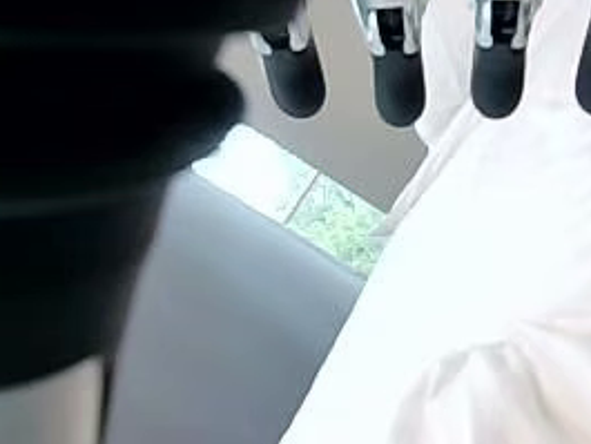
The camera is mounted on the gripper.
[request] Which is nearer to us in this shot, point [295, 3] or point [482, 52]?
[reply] point [295, 3]
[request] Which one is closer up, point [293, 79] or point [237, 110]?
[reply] point [237, 110]
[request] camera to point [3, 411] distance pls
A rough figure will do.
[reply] 70mm
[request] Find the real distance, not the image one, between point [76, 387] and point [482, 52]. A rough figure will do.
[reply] 138mm
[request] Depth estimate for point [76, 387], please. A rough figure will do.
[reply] 74mm
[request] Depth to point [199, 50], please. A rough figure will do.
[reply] 66mm
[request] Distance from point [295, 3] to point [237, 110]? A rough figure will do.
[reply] 12mm
